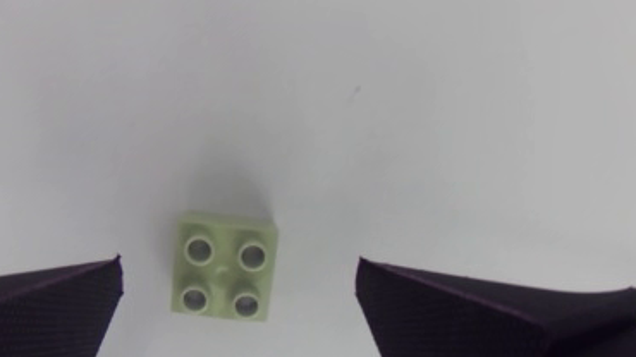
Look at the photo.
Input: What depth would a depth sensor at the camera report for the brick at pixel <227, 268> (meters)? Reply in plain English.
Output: The range from the camera to the brick at pixel <227, 268> is 0.117 meters.
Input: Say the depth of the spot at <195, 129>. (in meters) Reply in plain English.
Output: The photo places the spot at <195, 129> at a depth of 0.131 meters.
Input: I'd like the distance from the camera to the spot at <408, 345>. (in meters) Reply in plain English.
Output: The distance from the camera to the spot at <408, 345> is 0.082 meters.
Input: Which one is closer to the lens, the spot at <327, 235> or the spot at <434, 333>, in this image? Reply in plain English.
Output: Between the spot at <327, 235> and the spot at <434, 333>, the one more in the foreground is the spot at <434, 333>.
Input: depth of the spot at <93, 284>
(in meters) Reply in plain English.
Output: The range from the camera to the spot at <93, 284> is 0.078 meters.
